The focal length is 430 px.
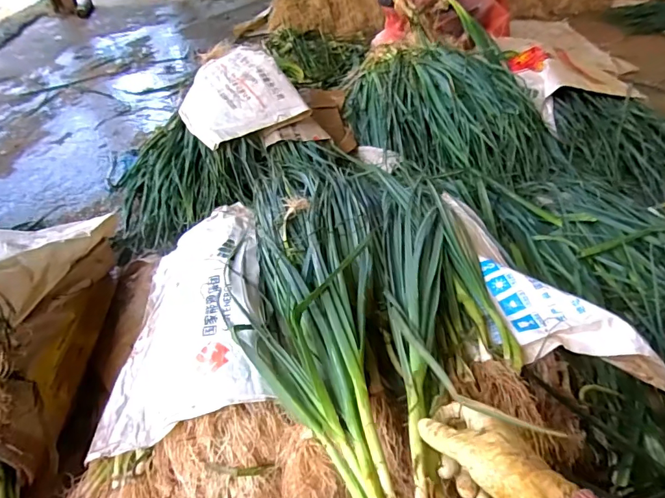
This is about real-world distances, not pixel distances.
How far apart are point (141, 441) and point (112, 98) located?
7.077 ft

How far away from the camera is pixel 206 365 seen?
62.0cm

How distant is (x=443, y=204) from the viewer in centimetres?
87.1

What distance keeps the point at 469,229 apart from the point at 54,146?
1862 mm

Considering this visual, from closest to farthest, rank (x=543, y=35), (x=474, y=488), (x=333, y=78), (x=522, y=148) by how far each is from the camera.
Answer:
1. (x=474, y=488)
2. (x=522, y=148)
3. (x=333, y=78)
4. (x=543, y=35)

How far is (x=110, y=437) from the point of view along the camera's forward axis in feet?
1.858

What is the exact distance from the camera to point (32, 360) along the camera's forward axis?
28.04 inches

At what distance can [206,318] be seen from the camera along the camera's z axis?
698 mm

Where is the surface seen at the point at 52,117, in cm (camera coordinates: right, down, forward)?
(-138.2, -64.9, 213.8)

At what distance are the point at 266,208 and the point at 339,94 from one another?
3.041ft

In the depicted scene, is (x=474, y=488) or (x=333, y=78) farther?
(x=333, y=78)

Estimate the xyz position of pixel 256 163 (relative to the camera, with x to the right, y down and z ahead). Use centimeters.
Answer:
(-21.5, -24.2, 122.0)

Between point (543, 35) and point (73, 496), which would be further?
point (543, 35)

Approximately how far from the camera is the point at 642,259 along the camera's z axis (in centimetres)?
90.3

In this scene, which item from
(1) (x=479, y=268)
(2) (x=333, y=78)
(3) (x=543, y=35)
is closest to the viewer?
(1) (x=479, y=268)

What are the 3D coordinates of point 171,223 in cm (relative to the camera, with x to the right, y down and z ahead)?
(-44.8, -7.1, 120.7)

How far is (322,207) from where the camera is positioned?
34.40 inches

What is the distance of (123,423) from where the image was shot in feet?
1.936

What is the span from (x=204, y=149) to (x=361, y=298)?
796mm

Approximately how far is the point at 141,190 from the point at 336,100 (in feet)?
2.579

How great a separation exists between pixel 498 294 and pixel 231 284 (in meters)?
0.439

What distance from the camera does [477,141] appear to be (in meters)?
1.266

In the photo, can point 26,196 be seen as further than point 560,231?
Yes
